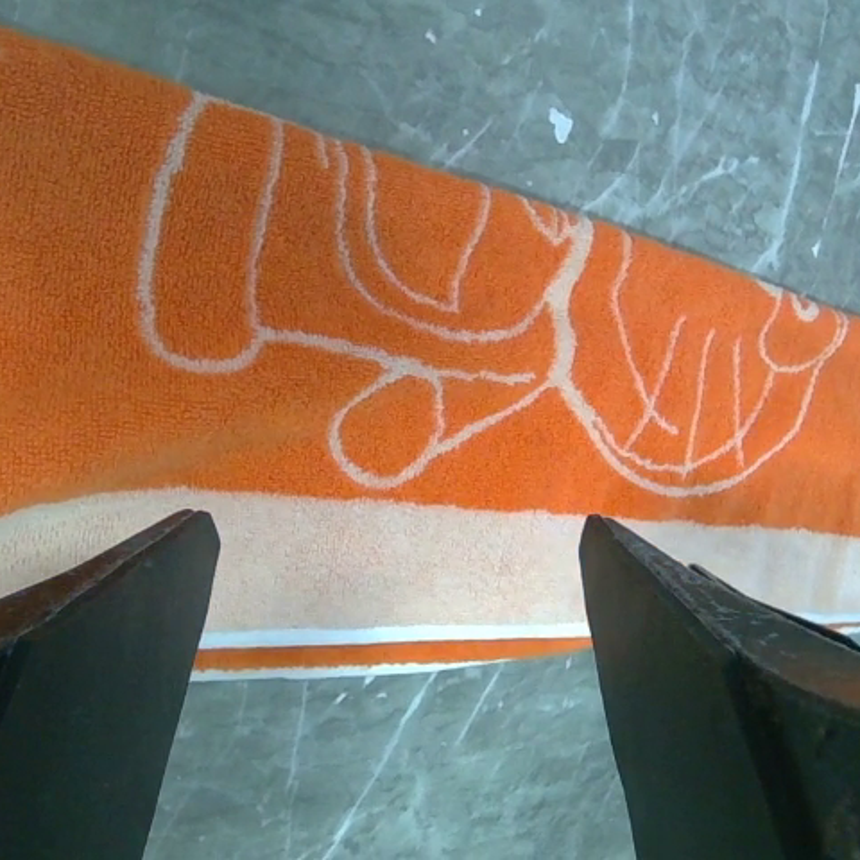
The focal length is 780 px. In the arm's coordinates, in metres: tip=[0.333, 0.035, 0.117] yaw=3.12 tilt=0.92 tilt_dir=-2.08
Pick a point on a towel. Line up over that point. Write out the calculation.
Towel: at (72, 305)
Going straight down, the gripper lands at: (232, 458)
Error right in the picture: about -0.044 m
Error up in the picture: about 0.044 m
Picture right, in the arm's axes = (cos(yaw), sin(yaw)) = (cos(3.12), sin(3.12)) = (-1.000, 0.022)
Picture up, in the arm's axes = (-sin(yaw), cos(yaw)) = (-0.022, -1.000)
Move = error right * picture right + error up * picture up = -0.044 * (-1.000, 0.022) + 0.044 * (-0.022, -1.000) = (0.043, -0.045) m
Target = tip + move = (0.333, 0.035) + (0.043, -0.045) = (0.376, -0.010) m
Length of the move = sqrt(0.043^2 + (-0.045)^2) = 0.062 m
Lined up to begin with (within 0.02 m)? 0.062 >= 0.02, so no
